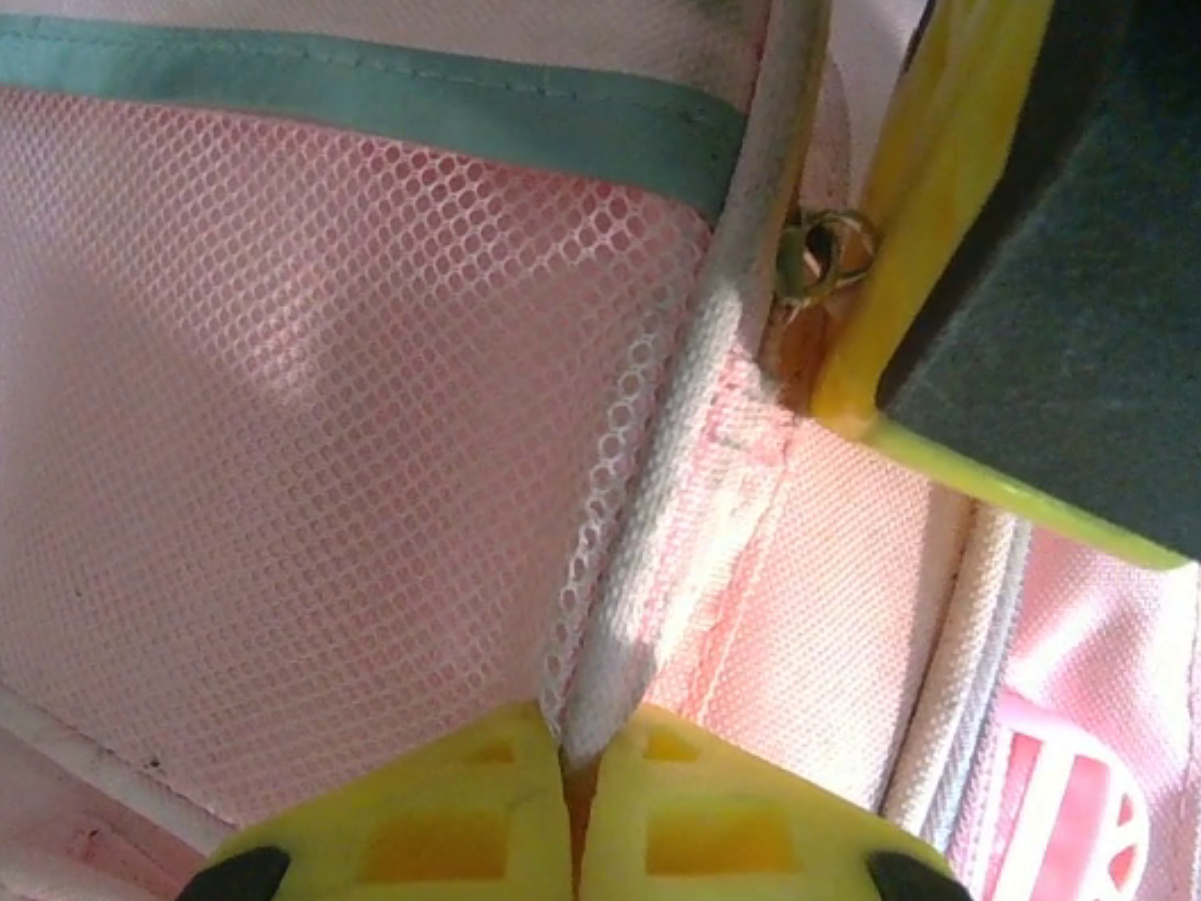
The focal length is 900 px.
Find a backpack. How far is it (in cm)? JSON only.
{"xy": [312, 371], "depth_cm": 10.5}
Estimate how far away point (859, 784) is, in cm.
10.6
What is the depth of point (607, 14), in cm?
8.5
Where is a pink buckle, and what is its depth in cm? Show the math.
Location: (1074, 834)
Endpoints: (998, 821), (1150, 832)
Apparent size = √((1150 − 998)² + (832 − 821)²) = 152 px
Real size ≈ 2.0 cm
Distance from the camera = focal length × real size / apparent size = 900 × 2.0 / 152 = 11.8 cm
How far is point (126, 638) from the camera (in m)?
0.122
